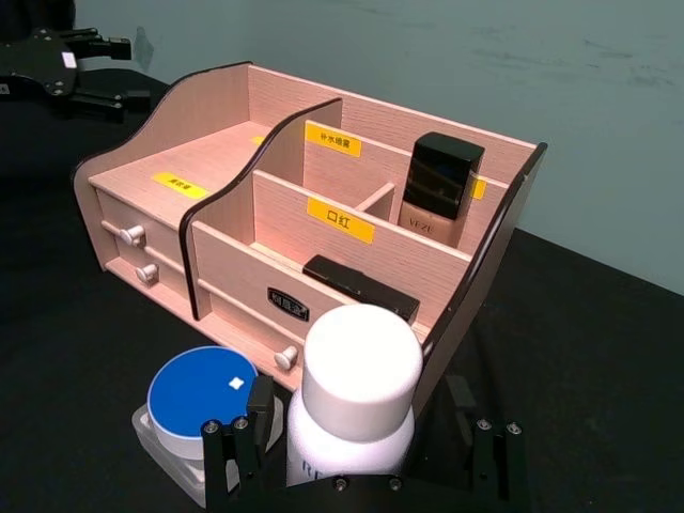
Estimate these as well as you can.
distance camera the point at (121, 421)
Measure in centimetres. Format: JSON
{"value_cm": 24.7}
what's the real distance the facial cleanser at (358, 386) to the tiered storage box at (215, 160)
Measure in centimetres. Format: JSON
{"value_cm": 28.0}
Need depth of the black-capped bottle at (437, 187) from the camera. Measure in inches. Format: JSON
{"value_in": 9.9}
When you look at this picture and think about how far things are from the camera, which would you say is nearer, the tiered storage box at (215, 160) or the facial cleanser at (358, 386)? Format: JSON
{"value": "facial cleanser"}
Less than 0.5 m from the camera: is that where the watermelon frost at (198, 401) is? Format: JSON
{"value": true}
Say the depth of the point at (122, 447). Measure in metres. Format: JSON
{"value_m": 0.236}
